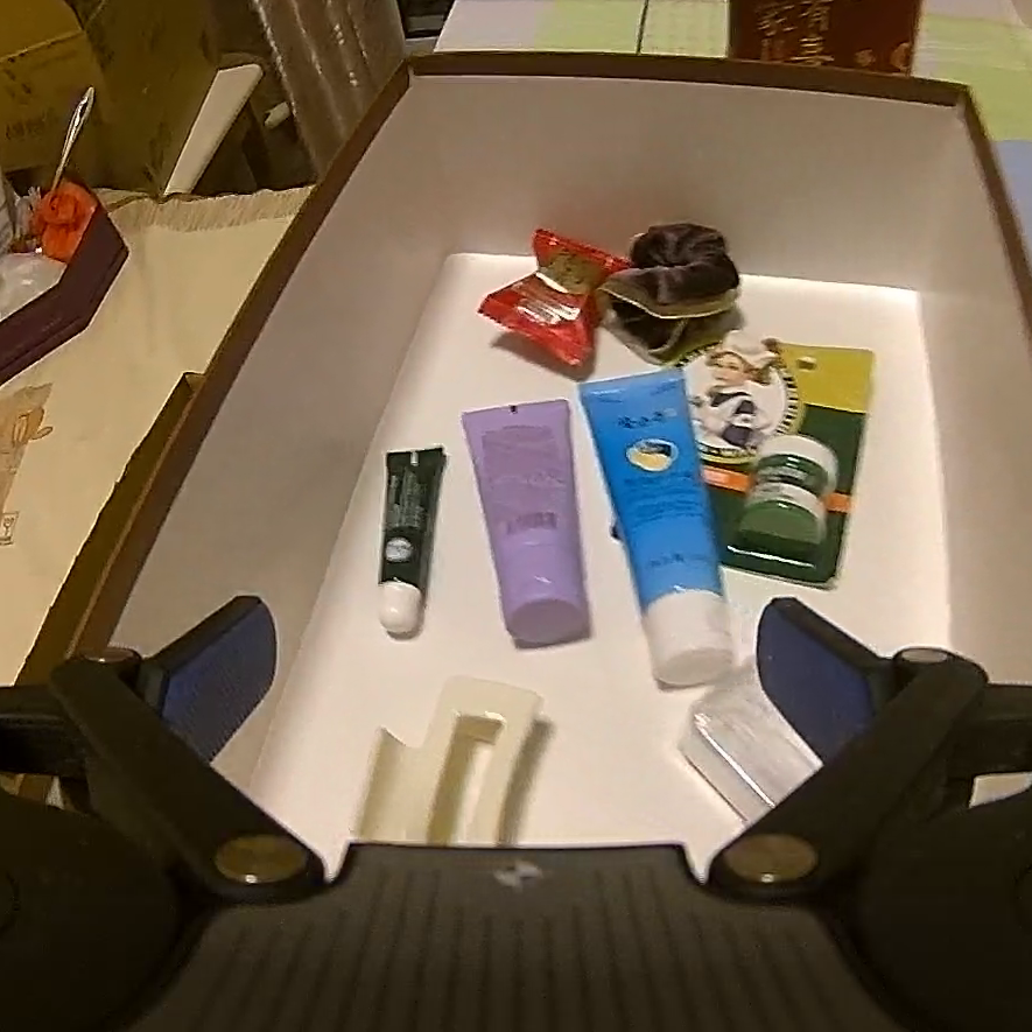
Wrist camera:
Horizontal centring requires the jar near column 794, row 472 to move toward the left.
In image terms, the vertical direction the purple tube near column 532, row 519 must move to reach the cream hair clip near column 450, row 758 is down.
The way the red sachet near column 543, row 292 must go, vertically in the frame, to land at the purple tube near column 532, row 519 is down.
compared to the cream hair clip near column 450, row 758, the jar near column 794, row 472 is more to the right in this shot.
